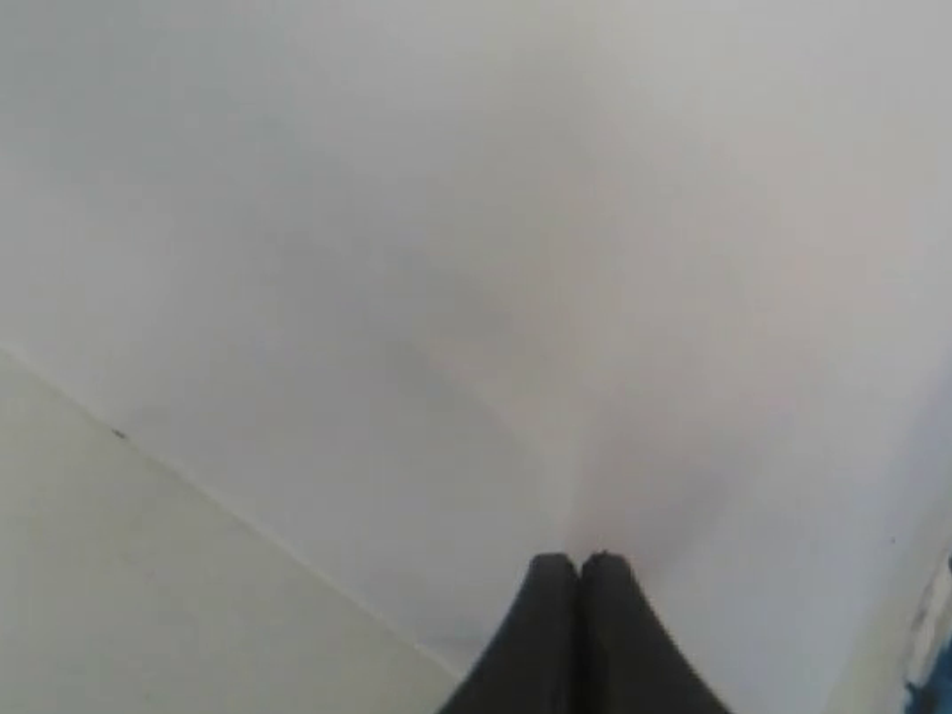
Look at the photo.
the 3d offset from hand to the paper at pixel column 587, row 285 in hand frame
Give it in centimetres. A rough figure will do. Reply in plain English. 0 cm to the right, 4 cm up and 4 cm forward in the gripper frame.
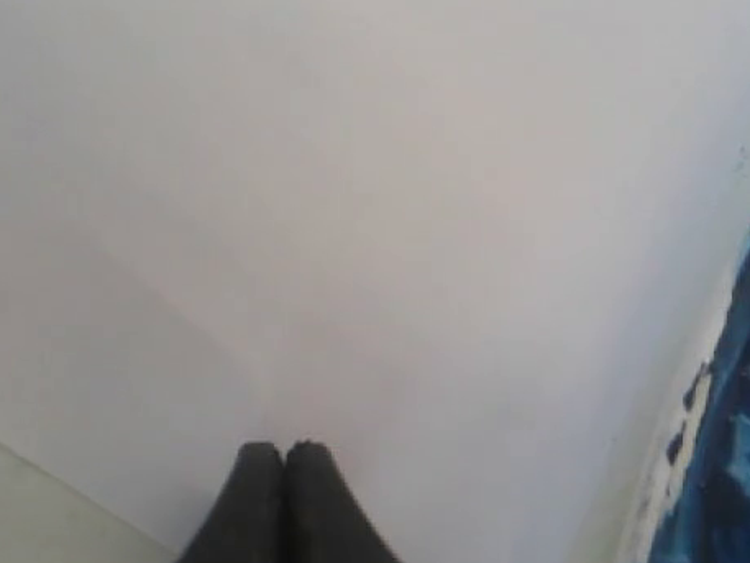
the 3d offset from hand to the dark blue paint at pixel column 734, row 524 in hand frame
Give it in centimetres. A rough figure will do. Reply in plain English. 9 cm to the right, 3 cm down and 3 cm forward in the gripper frame.
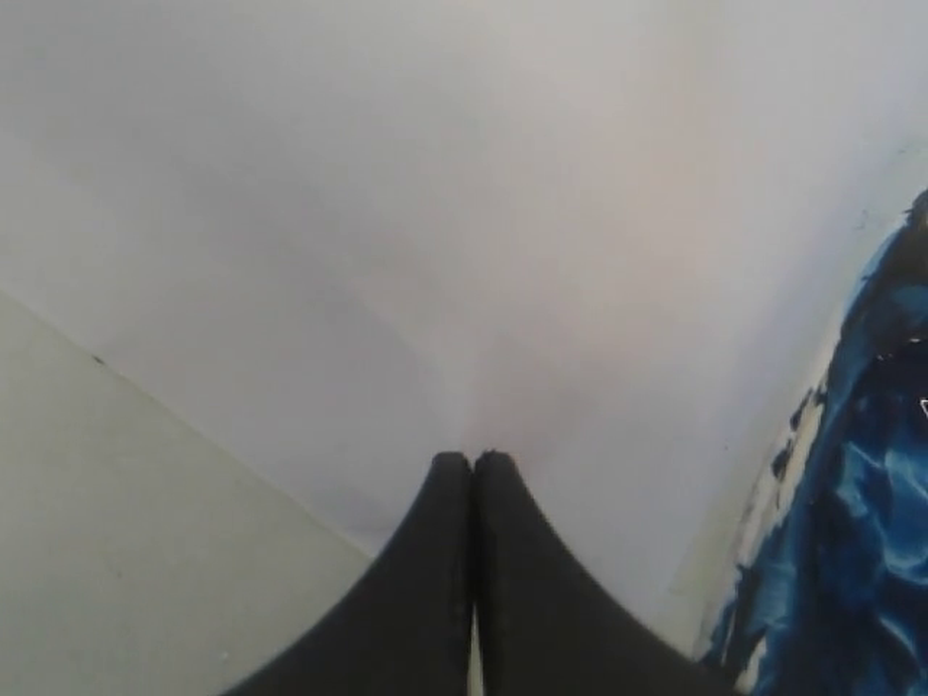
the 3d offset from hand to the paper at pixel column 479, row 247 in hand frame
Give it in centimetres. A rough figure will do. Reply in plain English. 0 cm to the right, 3 cm up and 4 cm forward in the gripper frame.
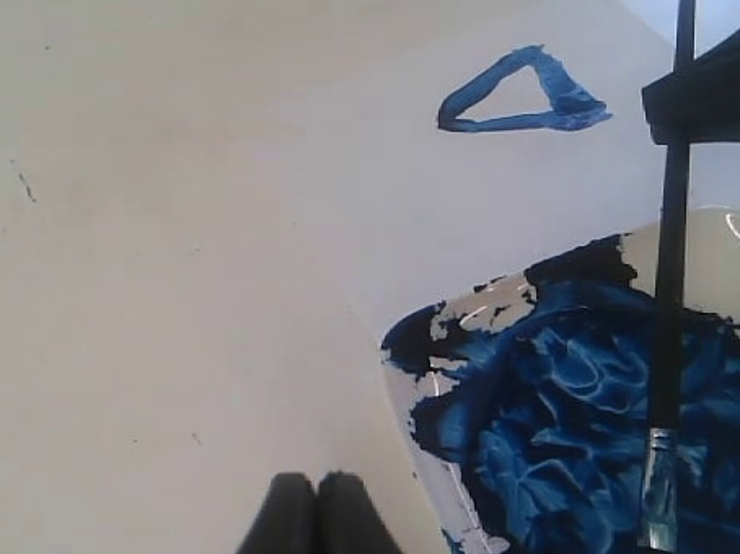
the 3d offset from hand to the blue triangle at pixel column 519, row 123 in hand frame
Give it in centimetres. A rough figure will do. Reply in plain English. 14 cm to the right, 1 cm up and 42 cm forward in the gripper frame.
